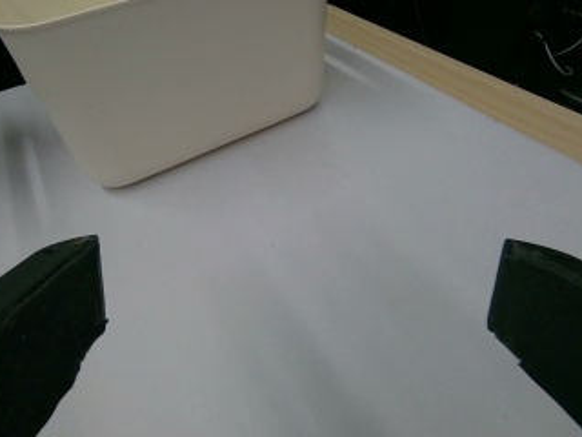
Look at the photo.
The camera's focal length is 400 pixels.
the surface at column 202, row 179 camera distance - 34.3 centimetres
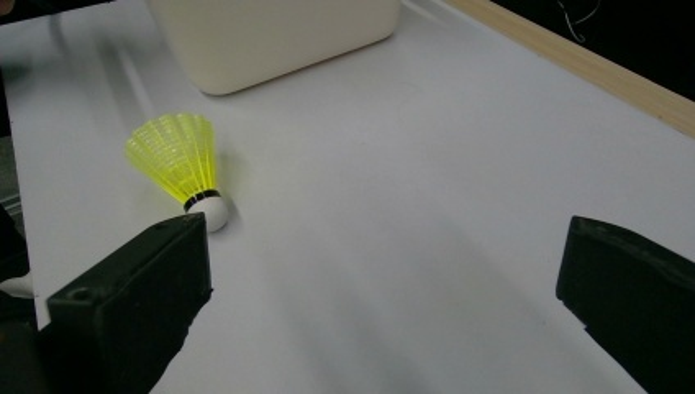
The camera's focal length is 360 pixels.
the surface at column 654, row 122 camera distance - 32.2 centimetres
